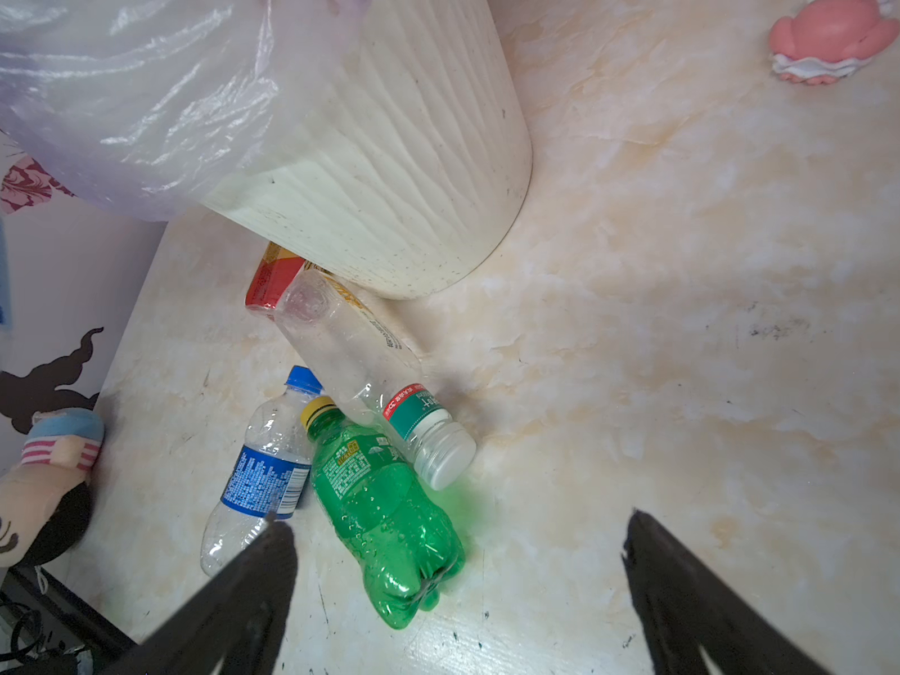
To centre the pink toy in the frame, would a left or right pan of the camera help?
Right.

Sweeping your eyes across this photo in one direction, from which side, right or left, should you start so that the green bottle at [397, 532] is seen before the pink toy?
Left.

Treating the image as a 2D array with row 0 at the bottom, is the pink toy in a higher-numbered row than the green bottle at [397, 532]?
Yes.

